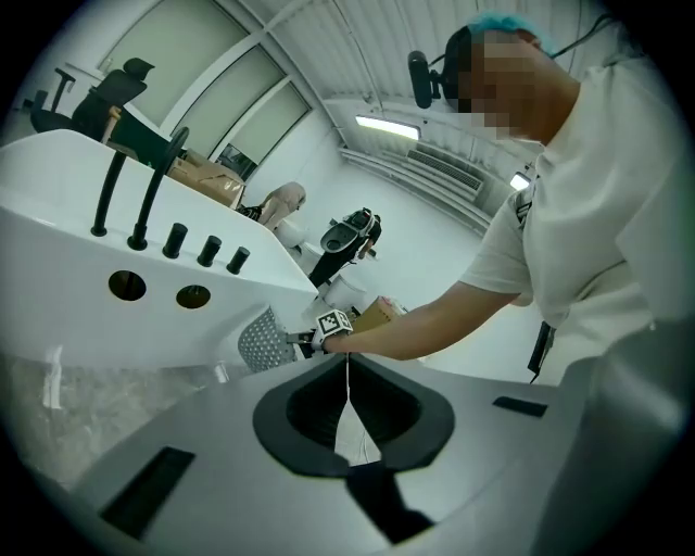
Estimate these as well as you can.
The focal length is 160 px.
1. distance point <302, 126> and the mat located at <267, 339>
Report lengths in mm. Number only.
3947
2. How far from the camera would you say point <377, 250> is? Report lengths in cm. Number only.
306.4
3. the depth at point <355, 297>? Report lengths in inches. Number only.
101.1
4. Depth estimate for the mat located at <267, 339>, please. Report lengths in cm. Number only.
48.0
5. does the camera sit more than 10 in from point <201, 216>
Yes.
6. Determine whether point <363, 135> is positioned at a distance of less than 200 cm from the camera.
No.
